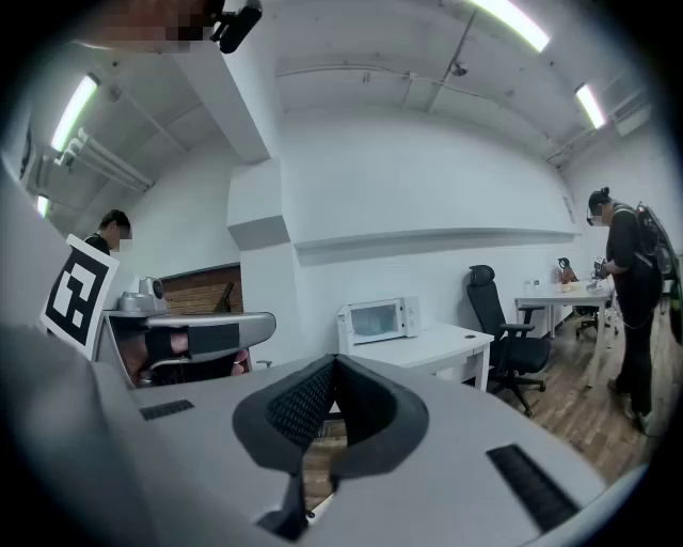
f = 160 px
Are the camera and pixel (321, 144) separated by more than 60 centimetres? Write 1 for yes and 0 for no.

1

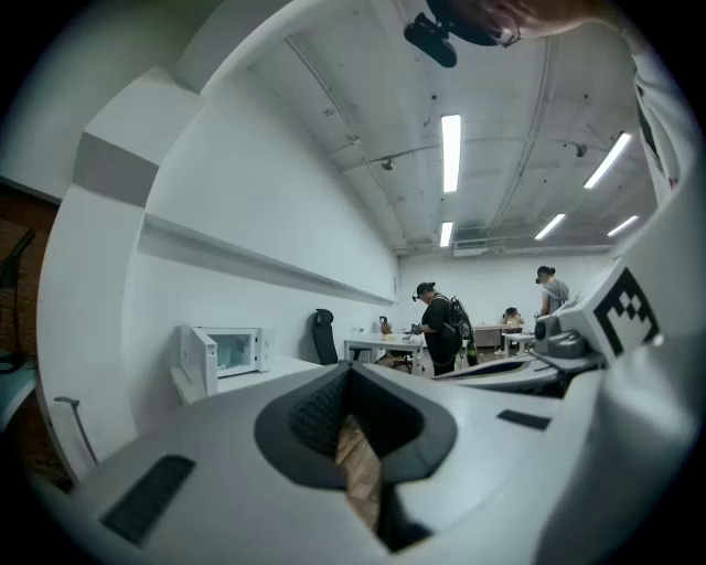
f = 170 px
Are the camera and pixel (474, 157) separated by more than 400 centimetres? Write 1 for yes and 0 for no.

0

